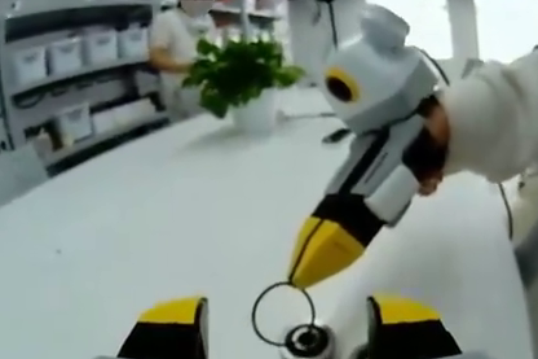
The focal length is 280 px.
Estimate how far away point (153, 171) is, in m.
0.613
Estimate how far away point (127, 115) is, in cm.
220.0
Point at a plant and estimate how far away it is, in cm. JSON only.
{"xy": [232, 73], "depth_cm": 71.9}
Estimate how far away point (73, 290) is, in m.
0.241
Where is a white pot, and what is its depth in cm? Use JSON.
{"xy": [255, 118], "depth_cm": 80.3}
